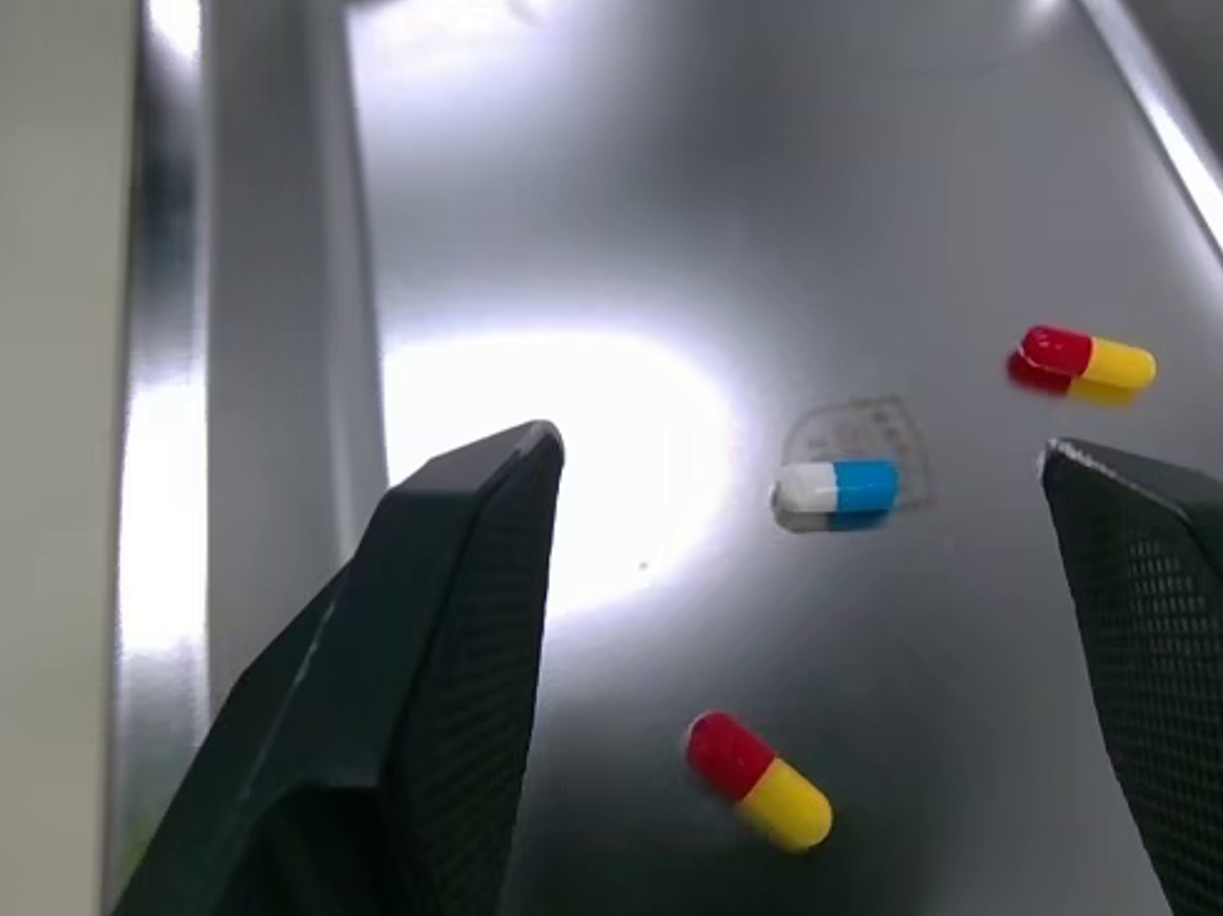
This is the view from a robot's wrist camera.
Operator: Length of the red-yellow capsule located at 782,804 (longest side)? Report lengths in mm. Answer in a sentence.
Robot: In the real world, the longest dimension of the red-yellow capsule located at 782,804 is about 22mm.
